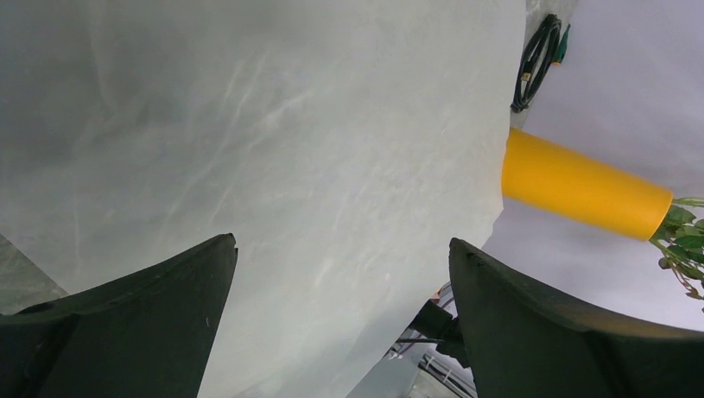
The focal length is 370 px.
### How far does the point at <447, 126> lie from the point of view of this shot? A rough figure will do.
It's 47 cm away.

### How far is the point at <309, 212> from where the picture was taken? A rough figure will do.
I'd estimate 32 cm.

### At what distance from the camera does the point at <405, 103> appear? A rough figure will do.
37 cm.

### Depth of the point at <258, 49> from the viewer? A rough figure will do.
Looks like 22 cm.

